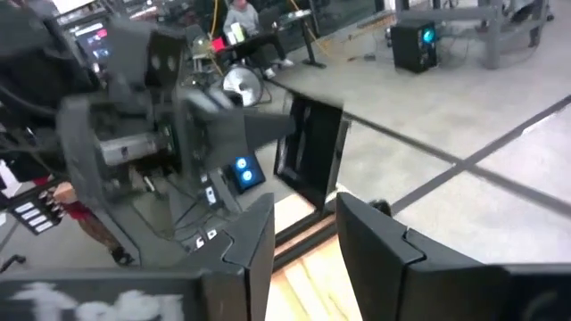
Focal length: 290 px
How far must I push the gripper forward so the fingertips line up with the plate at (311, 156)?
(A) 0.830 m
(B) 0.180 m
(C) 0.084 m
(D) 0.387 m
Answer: (C)
